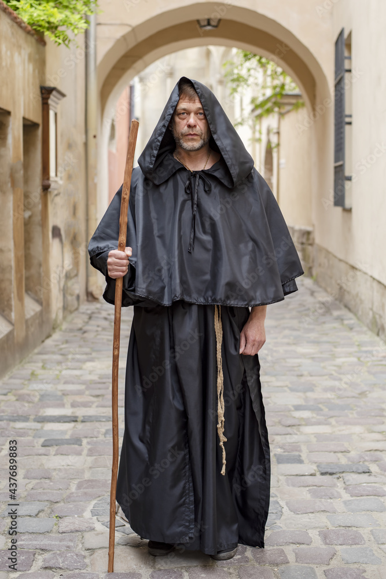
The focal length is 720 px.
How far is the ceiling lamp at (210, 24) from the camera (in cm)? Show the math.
Endpoints: (197, 23), (220, 20)
Real span ≈ 36.3 cm
Span in pixels = √((220 - 197)² + (23 - 20)²) = 23 px
Distance from the camera = focal length × real span / span in pixels = 720 × 36.3 / 23 = 1136.3 cm
